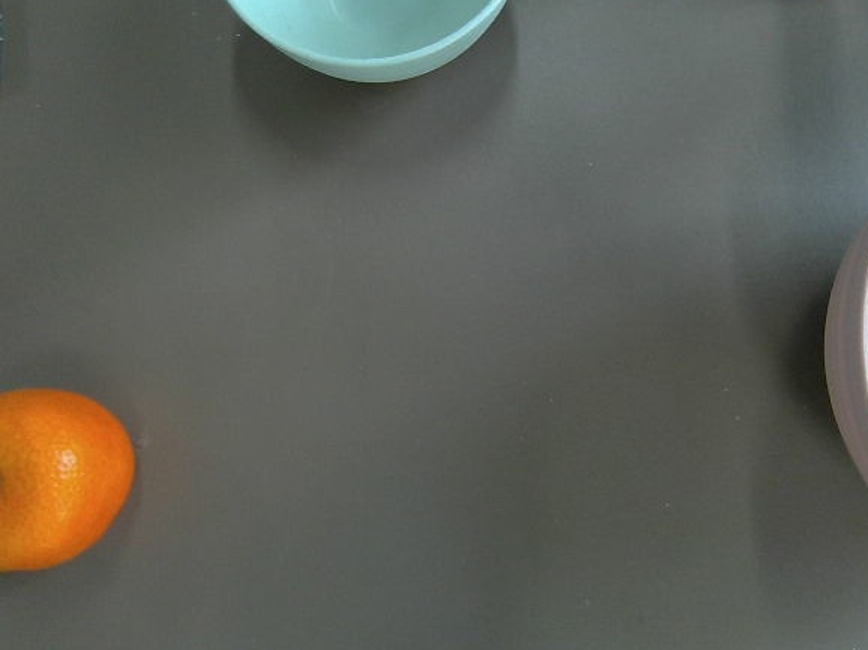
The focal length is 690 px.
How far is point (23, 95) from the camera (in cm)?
33.7
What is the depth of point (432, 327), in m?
0.318
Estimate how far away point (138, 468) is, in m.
0.312
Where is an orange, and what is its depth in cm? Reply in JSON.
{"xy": [65, 448], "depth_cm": 26.6}
